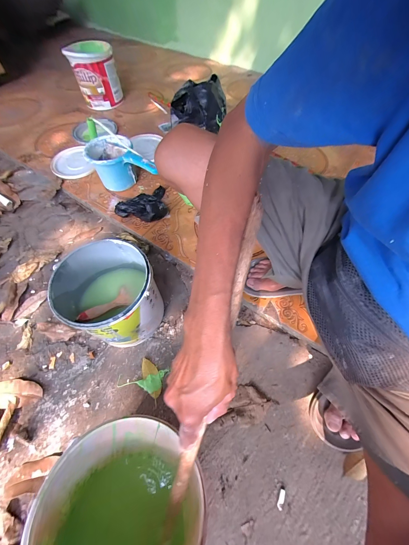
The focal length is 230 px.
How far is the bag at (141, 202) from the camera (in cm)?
70.9
